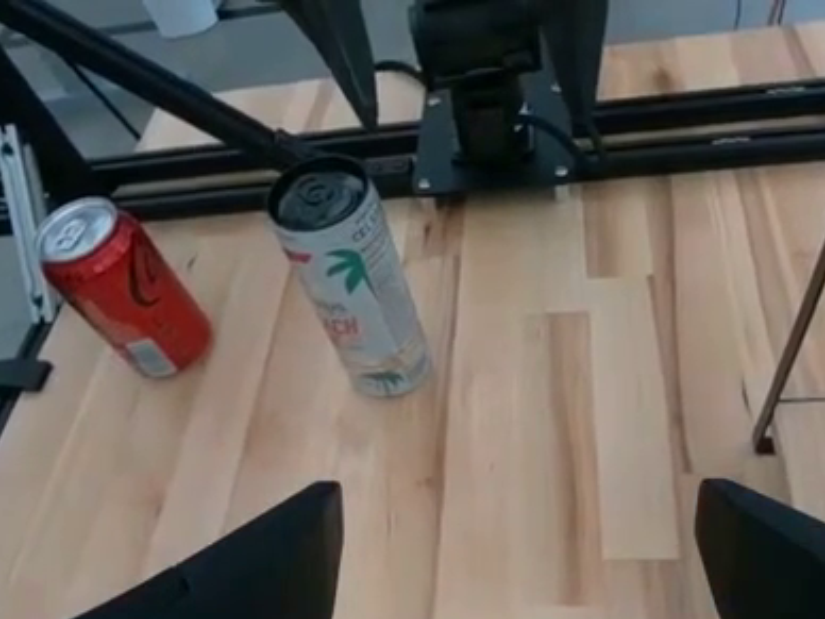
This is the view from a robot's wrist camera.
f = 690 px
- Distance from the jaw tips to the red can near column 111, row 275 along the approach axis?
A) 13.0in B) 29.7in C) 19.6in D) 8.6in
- A
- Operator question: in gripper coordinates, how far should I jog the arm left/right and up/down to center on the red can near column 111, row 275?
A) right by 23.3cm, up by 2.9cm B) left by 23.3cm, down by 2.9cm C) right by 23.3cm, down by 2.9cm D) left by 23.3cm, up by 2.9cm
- B
